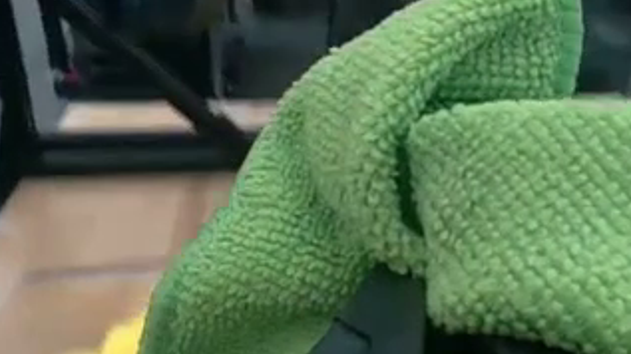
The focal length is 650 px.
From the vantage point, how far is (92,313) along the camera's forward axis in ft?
1.605

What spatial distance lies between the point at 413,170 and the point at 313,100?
2.4 cm

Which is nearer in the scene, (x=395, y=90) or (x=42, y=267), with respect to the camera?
(x=395, y=90)

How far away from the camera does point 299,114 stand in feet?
0.359

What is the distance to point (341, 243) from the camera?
3.95 inches

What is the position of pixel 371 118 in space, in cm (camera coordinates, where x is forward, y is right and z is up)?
(9.4, 0.8, 0.9)

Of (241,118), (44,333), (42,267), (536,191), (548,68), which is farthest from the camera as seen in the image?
(241,118)

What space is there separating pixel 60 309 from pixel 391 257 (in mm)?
454

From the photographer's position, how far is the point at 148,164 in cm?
66.3

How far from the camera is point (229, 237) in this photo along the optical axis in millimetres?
109

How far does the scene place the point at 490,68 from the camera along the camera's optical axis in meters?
0.101

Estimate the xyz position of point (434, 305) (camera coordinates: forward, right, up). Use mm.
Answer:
(79, 15, -16)

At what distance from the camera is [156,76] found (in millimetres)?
606

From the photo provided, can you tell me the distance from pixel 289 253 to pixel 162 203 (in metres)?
0.536

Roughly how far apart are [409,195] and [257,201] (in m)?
0.028

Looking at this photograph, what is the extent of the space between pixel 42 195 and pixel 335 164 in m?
0.591

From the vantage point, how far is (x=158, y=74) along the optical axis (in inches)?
23.86

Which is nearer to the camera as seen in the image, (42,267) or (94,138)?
(42,267)

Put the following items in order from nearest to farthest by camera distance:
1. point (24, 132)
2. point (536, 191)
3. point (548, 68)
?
point (536, 191), point (548, 68), point (24, 132)

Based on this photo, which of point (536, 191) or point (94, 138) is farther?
point (94, 138)

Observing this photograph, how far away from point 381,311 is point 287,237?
0.030 metres

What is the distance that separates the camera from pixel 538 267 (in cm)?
7.2

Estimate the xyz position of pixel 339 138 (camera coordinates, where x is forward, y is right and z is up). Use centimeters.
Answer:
(10.0, 0.4, 0.6)
